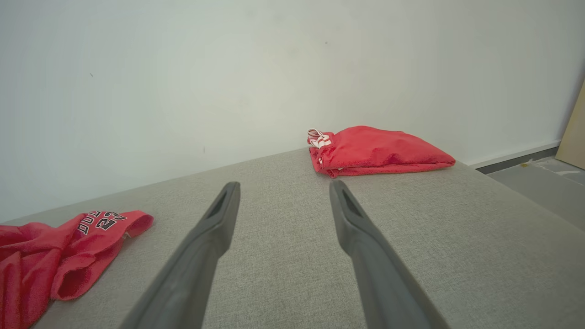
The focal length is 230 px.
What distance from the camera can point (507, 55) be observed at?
627mm

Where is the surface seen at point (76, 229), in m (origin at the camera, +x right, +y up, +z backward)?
(-0.280, -0.062, -0.277)

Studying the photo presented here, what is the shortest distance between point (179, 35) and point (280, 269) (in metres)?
0.568

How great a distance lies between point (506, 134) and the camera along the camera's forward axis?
2.458ft

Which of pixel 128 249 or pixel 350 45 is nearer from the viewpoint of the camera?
pixel 128 249

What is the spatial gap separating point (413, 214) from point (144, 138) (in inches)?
25.69

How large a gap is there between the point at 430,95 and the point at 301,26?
0.420 metres

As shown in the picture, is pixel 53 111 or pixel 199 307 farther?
pixel 53 111

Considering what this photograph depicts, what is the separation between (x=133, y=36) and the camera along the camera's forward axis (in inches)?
19.41

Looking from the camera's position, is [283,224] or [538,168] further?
[538,168]

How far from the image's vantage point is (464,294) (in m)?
0.181

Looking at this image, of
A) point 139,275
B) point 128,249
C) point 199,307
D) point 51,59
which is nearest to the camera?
point 199,307

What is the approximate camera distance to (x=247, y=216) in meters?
0.299

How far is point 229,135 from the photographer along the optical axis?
621 millimetres

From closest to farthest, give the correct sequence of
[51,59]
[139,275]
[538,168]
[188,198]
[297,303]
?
[297,303]
[139,275]
[188,198]
[51,59]
[538,168]

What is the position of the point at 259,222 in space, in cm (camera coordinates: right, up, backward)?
(-4.4, -5.3, -28.6)

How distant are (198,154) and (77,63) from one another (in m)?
0.336

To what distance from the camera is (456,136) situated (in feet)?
2.378

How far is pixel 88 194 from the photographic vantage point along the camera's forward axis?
63.4 cm

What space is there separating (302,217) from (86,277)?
0.258 meters

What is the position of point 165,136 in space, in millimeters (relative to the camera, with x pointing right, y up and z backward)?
(-347, 121, -597)

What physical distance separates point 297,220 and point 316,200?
0.044 metres

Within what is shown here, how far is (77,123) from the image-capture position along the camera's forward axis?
550 millimetres
